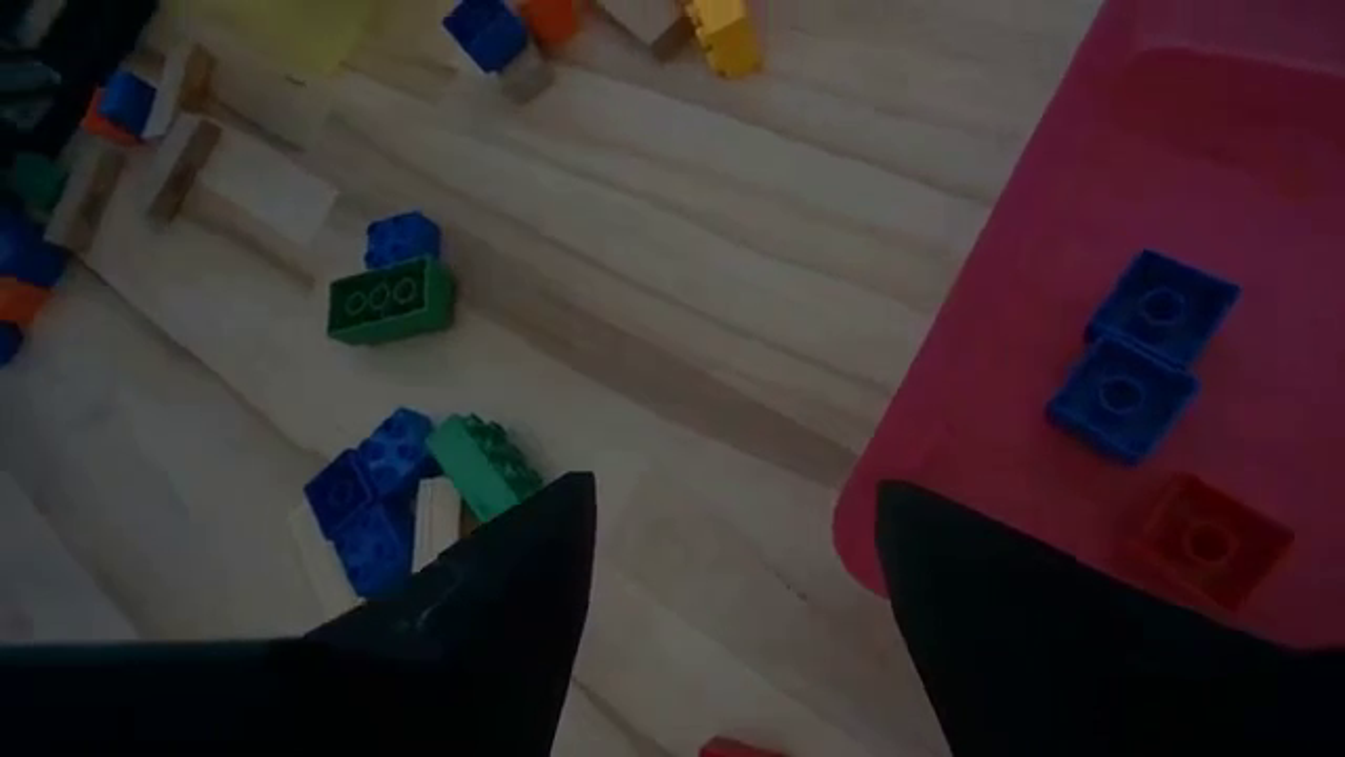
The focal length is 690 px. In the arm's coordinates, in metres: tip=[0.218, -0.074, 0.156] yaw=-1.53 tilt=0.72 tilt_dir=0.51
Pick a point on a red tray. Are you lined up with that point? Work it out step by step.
Red tray: pixel (1184, 160)
Spot straight below the gripper: (870, 540)
Gap right in the image ≈ 0.127 m
Gap up in the image ≈ 0.139 m
Image right, in the arm's axes = (cos(yaw), sin(yaw)) = (cos(-1.53), sin(-1.53)) = (0.041, -0.999)
Image up, in the arm's axes = (-sin(yaw), cos(yaw)) = (0.999, 0.041)
Move = gap right * image right + gap up * image up = 0.127 * (0.041, -0.999) + 0.139 * (0.999, 0.041) = (0.144, -0.121) m
Goal = tip + move = (0.218, -0.074) + (0.144, -0.121) = (0.362, -0.195) m
Length of the move = sqrt(0.144^2 + (-0.121)^2) = 0.188 m
Lined up (within 0.02 m)? 0.188 >= 0.02, so no
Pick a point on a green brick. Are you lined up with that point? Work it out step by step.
Green brick: pixel (389, 303)
Spot straight below the gripper: (870, 540)
Gap right in the image ≈ -0.227 m
Gap up in the image ≈ 0.119 m
Image right, in the arm's axes = (cos(yaw), sin(yaw)) = (cos(-1.53), sin(-1.53)) = (0.041, -0.999)
Image up, in the arm's axes = (-sin(yaw), cos(yaw)) = (0.999, 0.041)
Move = gap right * image right + gap up * image up = -0.227 * (0.041, -0.999) + 0.119 * (0.999, 0.041) = (0.110, 0.232) m
Goal = tip + move = (0.218, -0.074) + (0.110, 0.232) = (0.328, 0.158) m
Length of the move = sqrt(0.110^2 + 0.232^2) = 0.257 m
Lined up (within 0.02 m)? 0.257 >= 0.02, so no
